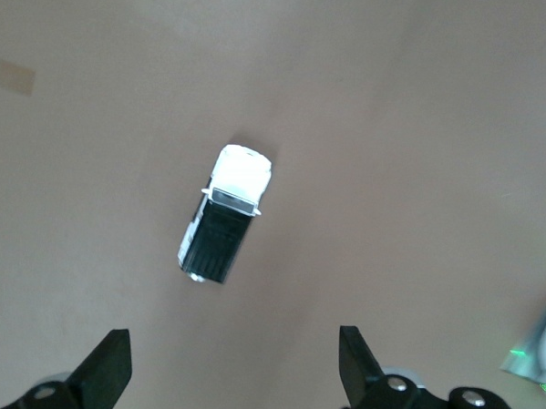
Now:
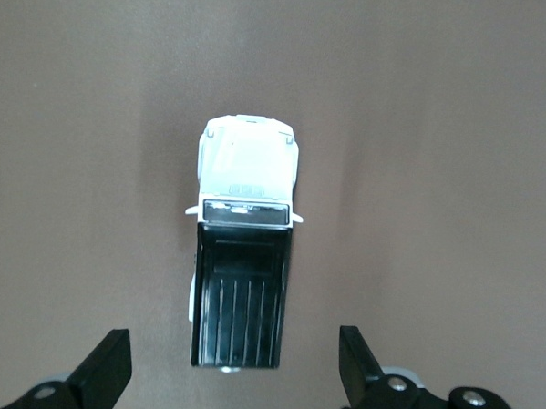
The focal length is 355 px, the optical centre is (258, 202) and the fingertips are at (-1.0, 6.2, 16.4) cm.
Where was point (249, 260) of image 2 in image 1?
[227, 225]
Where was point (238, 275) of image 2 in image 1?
[219, 231]
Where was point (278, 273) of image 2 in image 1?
[241, 236]
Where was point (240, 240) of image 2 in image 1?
[226, 214]
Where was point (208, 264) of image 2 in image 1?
[205, 220]
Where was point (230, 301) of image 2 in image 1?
[210, 242]
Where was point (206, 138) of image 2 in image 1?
[224, 154]
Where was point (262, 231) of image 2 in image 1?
[238, 213]
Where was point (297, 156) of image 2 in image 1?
[269, 178]
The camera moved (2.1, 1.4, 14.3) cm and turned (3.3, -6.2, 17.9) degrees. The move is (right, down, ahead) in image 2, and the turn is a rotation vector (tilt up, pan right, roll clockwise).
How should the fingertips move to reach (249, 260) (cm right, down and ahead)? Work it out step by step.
Match in image 1: (227, 225)
Lens distortion: small
With the camera's turn undone = (227, 225) rotated by (-3.3, 6.2, -17.9) degrees = (277, 248)
Shift in x = 277 − 249 = 28 px
Pixels from centre = 277 − 258 = 19 px
Depth = (focal length × move right − pixels from centre × move ahead) / shift = (355 × 2.1 − 19 × 14.3) / 28 = (745.5 − 271.7) / 28 = 473.8 / 28 = 16.9 cm
Right of the camera = (x − centre x) × depth / focal length = (249 − 258) × 16.9 / 355 = -0.4 cm
Down from the camera = (y − centre y) × depth / focal length = (260 − 202) × 16.9 / 355 = 2.8 cm
Offset = (right, down, depth) − fingertips = (-0.4, 2.8, 16.9) − (-1.0, 6.2, 16.4) = (0.6, -3.4, 0.5) cm
If I closed now, would that point be between the fingertips? no
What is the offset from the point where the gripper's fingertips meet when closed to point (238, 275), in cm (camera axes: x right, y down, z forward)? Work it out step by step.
Match in image 1: (219, 231)
Lens distortion: small
With the camera's turn undone = (219, 231) rotated by (-3.3, 6.2, -17.9) degrees = (271, 256)
Shift in x = 271 − 238 = 33 px
Pixels from centre = 271 − 258 = 13 px
Depth = (focal length × move right − pixels from centre × move ahead) / shift = (355 × 2.1 − 13 × 14.3) / 33 = (745.5 − 185.9) / 33 = 559.6 / 33 = 17.0 cm
Right of the camera = (x − centre x) × depth / focal length = (238 − 258) × 17.0 / 355 = -1.0 cm
Down from the camera = (y − centre y) × depth / focal length = (275 − 202) × 17.0 / 355 = 3.5 cm
Offset = (right, down, depth) − fingertips = (-1.0, 3.5, 17.0) − (-1.0, 6.2, 16.4) = (0.0, -2.7, 0.6) cm
If I closed now, would that point be between the fingertips? no
